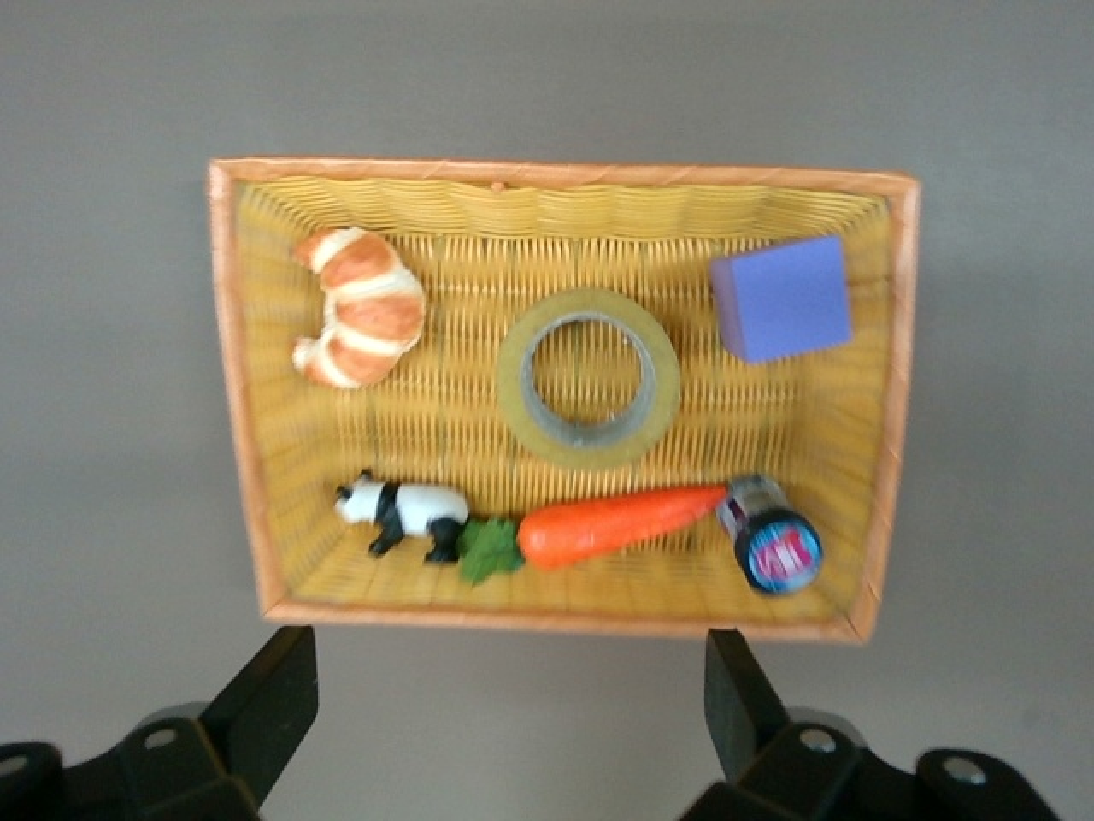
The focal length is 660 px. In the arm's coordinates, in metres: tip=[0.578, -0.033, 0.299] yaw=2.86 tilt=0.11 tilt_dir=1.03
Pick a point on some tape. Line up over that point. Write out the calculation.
Tape: pixel (612, 443)
Where the gripper would land: (547, 439)
Offset right in the picture ≈ 0.041 m
Offset up in the picture ≈ -0.004 m
Picture right, in the arm's axes = (cos(yaw), sin(yaw)) = (cos(2.86), sin(2.86)) = (-0.961, 0.278)
Picture up, in the arm's axes = (-sin(yaw), cos(yaw)) = (-0.278, -0.961)
Move = offset right × picture right + offset up × picture up = 0.041 × (-0.961, 0.278) + (-0.004) × (-0.278, -0.961) = (-0.038, 0.015) m
New position = tip + move = (0.578, -0.033) + (-0.038, 0.015) = (0.540, -0.018) m
Distance to move = √((-0.038)² + 0.015²) = 0.041 m
Lined up before the move (within 0.02 m)? 0.041 ≥ 0.02, so no
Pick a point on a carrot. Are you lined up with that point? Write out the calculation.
Carrot: pixel (559, 534)
Where the gripper would land: (547, 439)
Offset right in the picture ≈ 0.007 m
Offset up in the picture ≈ -0.070 m
Picture right, in the arm's axes = (cos(yaw), sin(yaw)) = (cos(2.86), sin(2.86)) = (-0.961, 0.278)
Picture up, in the arm's axes = (-sin(yaw), cos(yaw)) = (-0.278, -0.961)
Move = offset right × picture right + offset up × picture up = 0.007 × (-0.961, 0.278) + (-0.070) × (-0.278, -0.961) = (0.013, 0.069) m
New position = tip + move = (0.578, -0.033) + (0.013, 0.069) = (0.591, 0.036) m
Distance to move = √(0.013² + 0.069²) = 0.070 m
Lined up (within 0.02 m)? 0.070 ≥ 0.02, so no
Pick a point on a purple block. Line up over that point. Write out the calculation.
Purple block: pixel (780, 295)
Where the gripper would land: (547, 439)
Offset right in the picture ≈ 0.135 m
Offset up in the picture ≈ 0.085 m
Picture right, in the arm's axes = (cos(yaw), sin(yaw)) = (cos(2.86), sin(2.86)) = (-0.961, 0.278)
Picture up, in the arm's axes = (-sin(yaw), cos(yaw)) = (-0.278, -0.961)
Move = offset right × picture right + offset up × picture up = 0.135 × (-0.961, 0.278) + 0.085 × (-0.278, -0.961) = (-0.153, -0.044) m
New position = tip + move = (0.578, -0.033) + (-0.153, -0.044) = (0.425, -0.077) m
Distance to move = √((-0.153)² + (-0.044)²) = 0.159 m
Lined up before the move (within 0.02 m)? 0.159 ≥ 0.02, so no
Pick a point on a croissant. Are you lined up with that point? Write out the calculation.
Croissant: pixel (373, 308)
Where the gripper would land: (547, 439)
Offset right in the picture ≈ -0.100 m
Offset up in the picture ≈ 0.083 m
Picture right, in the arm's axes = (cos(yaw), sin(yaw)) = (cos(2.86), sin(2.86)) = (-0.961, 0.278)
Picture up, in the arm's axes = (-sin(yaw), cos(yaw)) = (-0.278, -0.961)
Move = offset right × picture right + offset up × picture up = -0.100 × (-0.961, 0.278) + 0.083 × (-0.278, -0.961) = (0.073, -0.108) m
New position = tip + move = (0.578, -0.033) + (0.073, -0.108) = (0.651, -0.141) m
Distance to move = √(0.073² + (-0.108)²) = 0.130 m
Lined up (within 0.02 m)? 0.130 ≥ 0.02, so no
